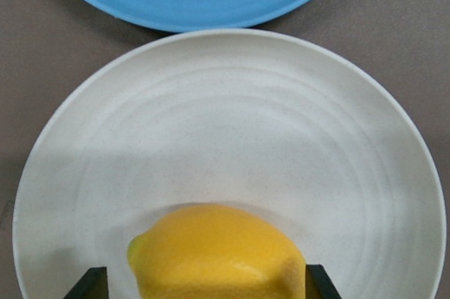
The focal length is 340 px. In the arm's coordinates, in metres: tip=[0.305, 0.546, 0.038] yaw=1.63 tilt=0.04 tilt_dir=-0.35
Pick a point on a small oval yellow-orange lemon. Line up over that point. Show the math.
Small oval yellow-orange lemon: at (218, 274)
Spot straight below the gripper: (206, 271)
Gap right in the picture ≈ 0.007 m
Gap up in the picture ≈ 0.012 m
Picture right, in the arm's axes = (cos(yaw), sin(yaw)) = (cos(1.63), sin(1.63)) = (-0.059, 0.998)
Picture up, in the arm's axes = (-sin(yaw), cos(yaw)) = (-0.998, -0.059)
Move = gap right · picture right + gap up · picture up = 0.007 · (-0.059, 0.998) + 0.012 · (-0.998, -0.059) = (-0.012, 0.006) m
Target = tip + move = (0.305, 0.546) + (-0.012, 0.006) = (0.293, 0.552) m
Distance to move = √((-0.012)² + 0.006²) = 0.013 m
Lined up before the move (within 0.02 m)? 0.013 < 0.02, so yes
